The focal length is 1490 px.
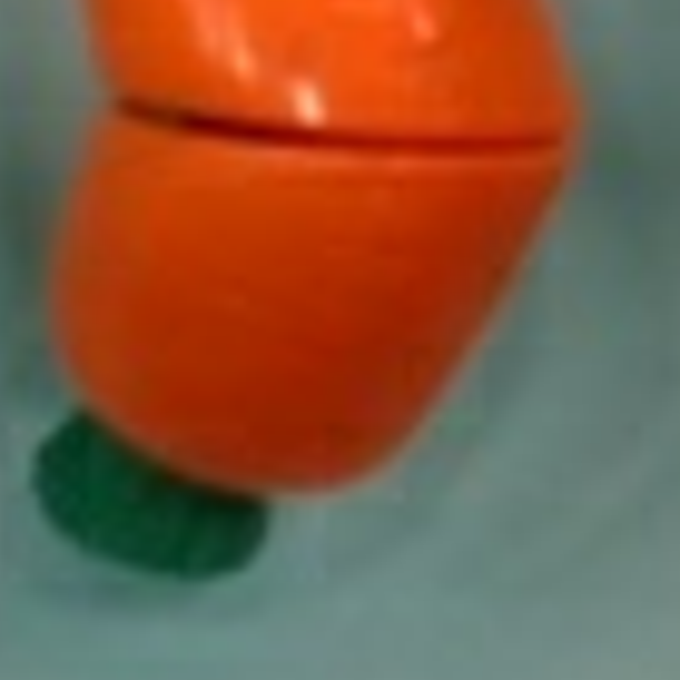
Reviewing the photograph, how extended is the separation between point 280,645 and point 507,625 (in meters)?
0.02

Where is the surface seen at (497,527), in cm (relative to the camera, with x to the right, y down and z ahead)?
(1.5, 1.8, 14.2)

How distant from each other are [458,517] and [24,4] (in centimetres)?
6.2

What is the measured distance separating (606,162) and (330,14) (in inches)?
1.81

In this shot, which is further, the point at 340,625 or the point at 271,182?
the point at 340,625

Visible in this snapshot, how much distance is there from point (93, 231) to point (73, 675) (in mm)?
45

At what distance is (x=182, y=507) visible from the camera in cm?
12.1

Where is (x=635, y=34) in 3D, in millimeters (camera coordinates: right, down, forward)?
(26, -27, 134)

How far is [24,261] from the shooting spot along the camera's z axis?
0.14m

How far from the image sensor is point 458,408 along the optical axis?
143mm

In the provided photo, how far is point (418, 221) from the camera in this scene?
103 millimetres

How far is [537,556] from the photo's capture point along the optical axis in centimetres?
14.0

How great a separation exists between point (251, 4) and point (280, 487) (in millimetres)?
37

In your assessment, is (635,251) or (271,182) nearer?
(271,182)

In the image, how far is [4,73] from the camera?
5.16 inches

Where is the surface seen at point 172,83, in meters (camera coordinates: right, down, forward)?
(-0.012, -0.018, 0.103)

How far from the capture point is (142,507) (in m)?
0.12

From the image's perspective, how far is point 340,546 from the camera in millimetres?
144

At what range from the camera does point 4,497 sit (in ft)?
0.46

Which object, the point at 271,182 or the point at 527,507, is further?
the point at 527,507
